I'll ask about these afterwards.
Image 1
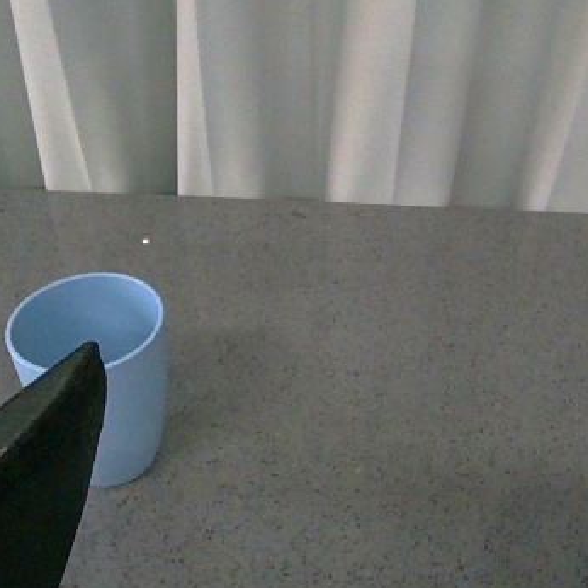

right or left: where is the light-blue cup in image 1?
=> Left.
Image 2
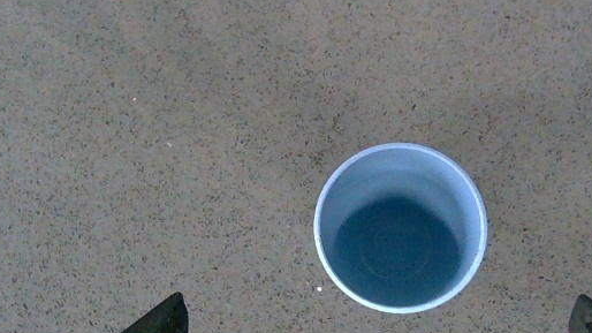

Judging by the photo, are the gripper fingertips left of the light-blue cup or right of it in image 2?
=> Left.
